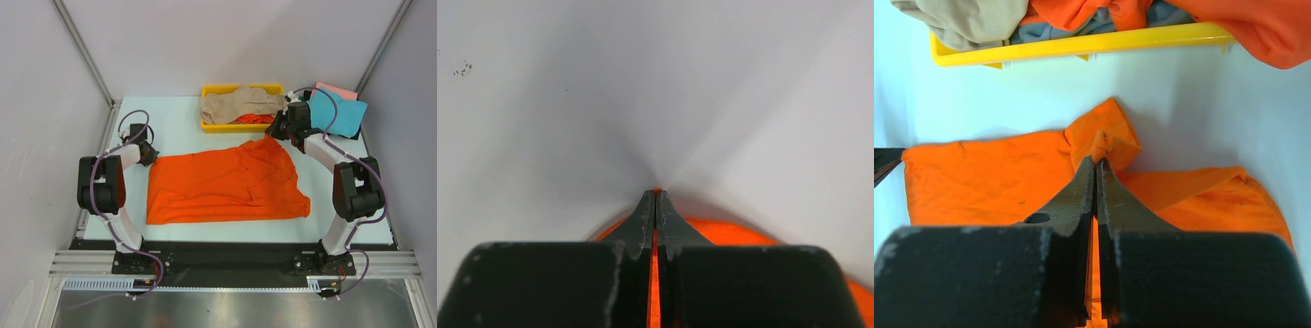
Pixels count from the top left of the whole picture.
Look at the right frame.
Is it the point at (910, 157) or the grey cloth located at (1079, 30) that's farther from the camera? point at (910, 157)
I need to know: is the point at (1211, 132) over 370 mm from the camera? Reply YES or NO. NO.
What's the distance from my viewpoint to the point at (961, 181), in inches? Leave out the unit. 14.6
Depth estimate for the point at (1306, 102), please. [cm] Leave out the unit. 20.3
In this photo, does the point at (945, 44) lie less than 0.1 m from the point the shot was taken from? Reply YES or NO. NO.
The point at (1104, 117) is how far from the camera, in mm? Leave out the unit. 258
